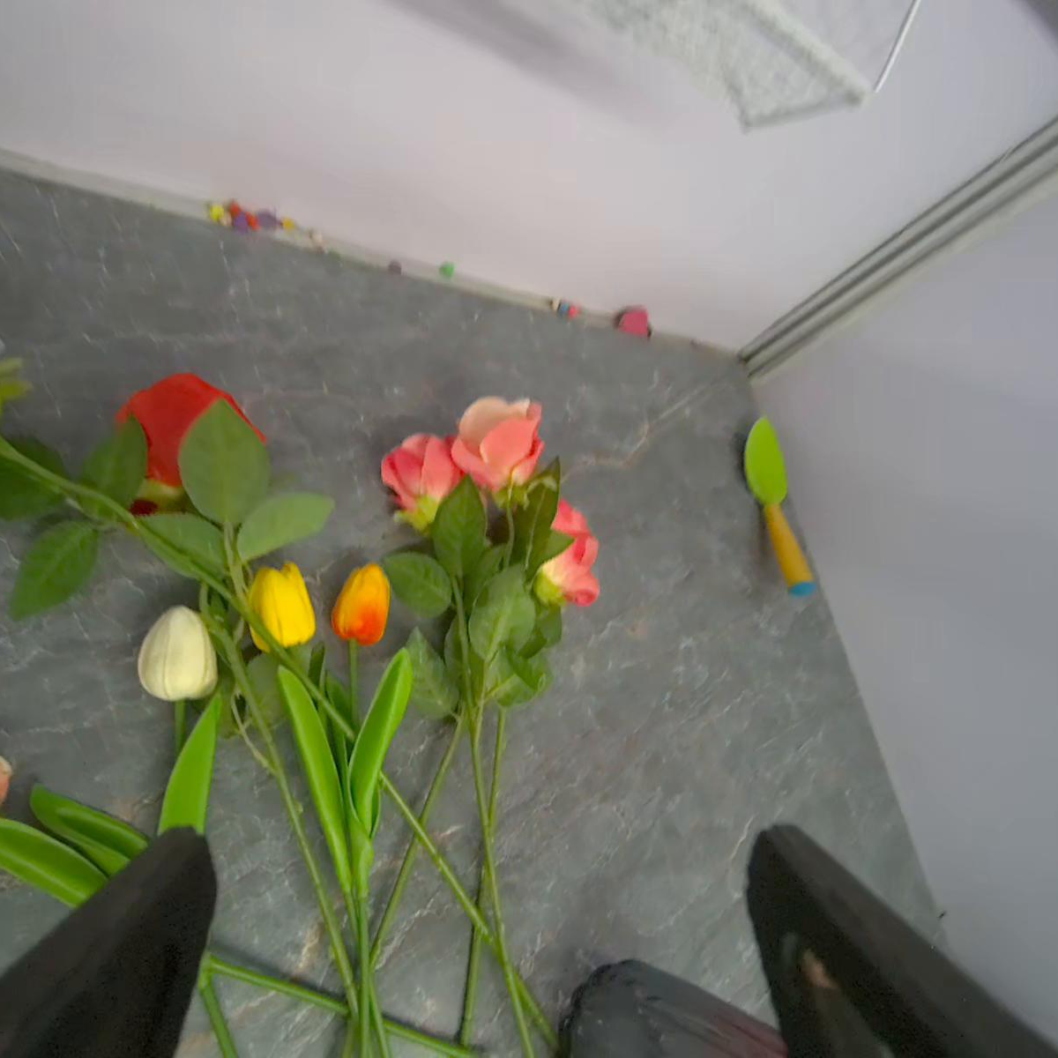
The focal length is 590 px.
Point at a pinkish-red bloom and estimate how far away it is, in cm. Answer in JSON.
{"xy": [495, 446], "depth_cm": 40.8}
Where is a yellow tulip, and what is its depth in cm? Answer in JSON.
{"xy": [284, 611], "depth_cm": 32.7}
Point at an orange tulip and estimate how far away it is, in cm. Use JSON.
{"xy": [361, 607], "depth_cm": 35.4}
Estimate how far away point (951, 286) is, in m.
0.616
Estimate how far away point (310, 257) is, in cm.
46.4
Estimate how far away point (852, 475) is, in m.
0.685
